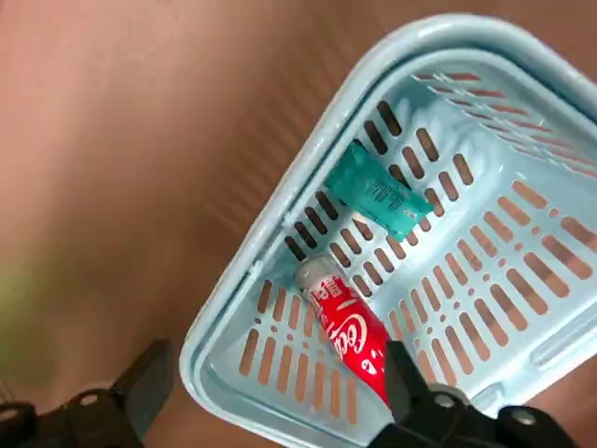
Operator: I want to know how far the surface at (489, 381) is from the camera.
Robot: Around 12.3 inches.
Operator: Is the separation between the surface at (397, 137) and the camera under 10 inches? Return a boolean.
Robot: False
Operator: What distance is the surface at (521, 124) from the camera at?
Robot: Around 9.8 inches.
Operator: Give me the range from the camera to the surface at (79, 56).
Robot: Around 13.5 inches.
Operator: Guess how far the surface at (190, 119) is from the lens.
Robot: Around 14.4 inches.
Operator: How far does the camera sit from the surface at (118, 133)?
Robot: Around 14.8 inches.
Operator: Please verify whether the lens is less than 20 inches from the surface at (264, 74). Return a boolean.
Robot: True
